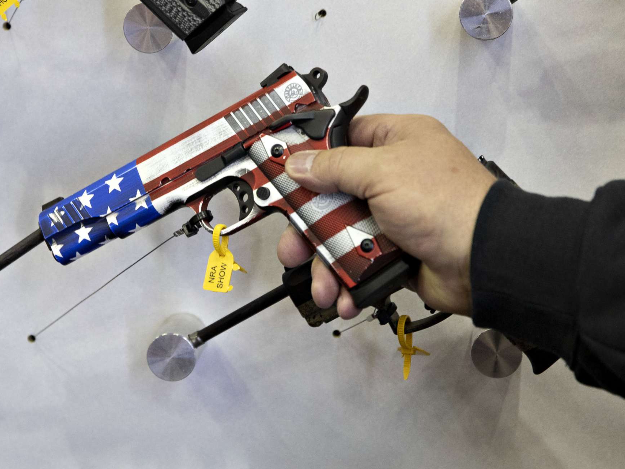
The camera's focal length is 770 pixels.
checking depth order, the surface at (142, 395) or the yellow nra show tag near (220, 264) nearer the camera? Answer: the yellow nra show tag near (220, 264)
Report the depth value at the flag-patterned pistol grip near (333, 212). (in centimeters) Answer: 41.0cm
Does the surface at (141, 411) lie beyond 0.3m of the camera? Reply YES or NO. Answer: YES
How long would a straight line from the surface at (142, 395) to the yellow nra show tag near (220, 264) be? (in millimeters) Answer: 164mm
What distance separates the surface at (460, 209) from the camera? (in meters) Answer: 0.372m
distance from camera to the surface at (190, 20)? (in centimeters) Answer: 43.6cm
